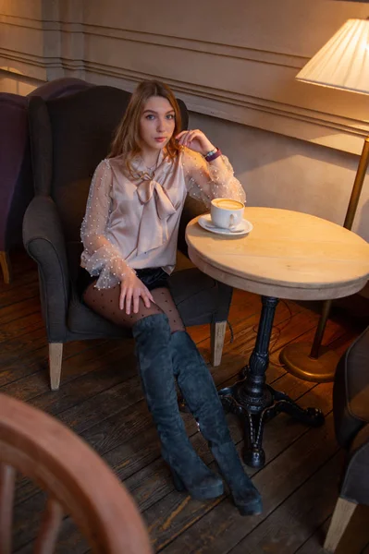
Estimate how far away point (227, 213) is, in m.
1.517
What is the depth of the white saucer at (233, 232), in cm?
154.4
